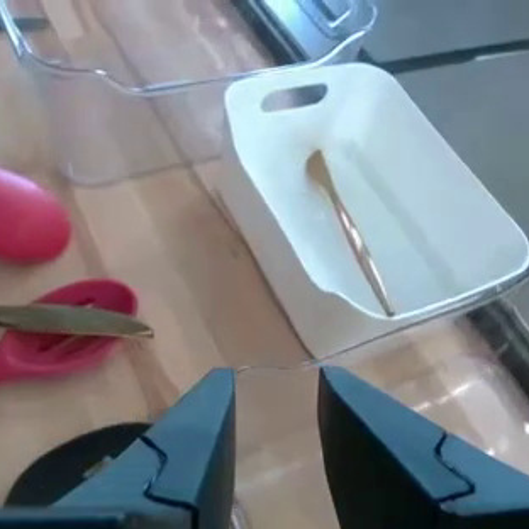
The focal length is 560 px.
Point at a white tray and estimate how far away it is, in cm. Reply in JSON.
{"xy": [450, 248], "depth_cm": 39.2}
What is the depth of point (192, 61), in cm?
50.2
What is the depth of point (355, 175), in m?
0.451
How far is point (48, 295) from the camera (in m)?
0.339
